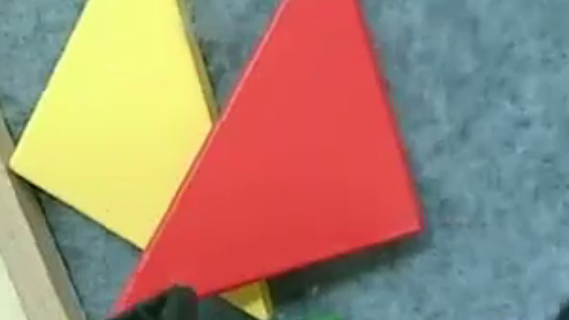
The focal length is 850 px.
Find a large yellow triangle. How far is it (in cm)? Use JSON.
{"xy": [123, 114], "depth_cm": 18.5}
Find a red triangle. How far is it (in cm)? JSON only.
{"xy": [299, 178], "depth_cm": 17.6}
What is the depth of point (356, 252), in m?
0.185
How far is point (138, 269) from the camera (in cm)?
17.9
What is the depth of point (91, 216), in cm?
18.8
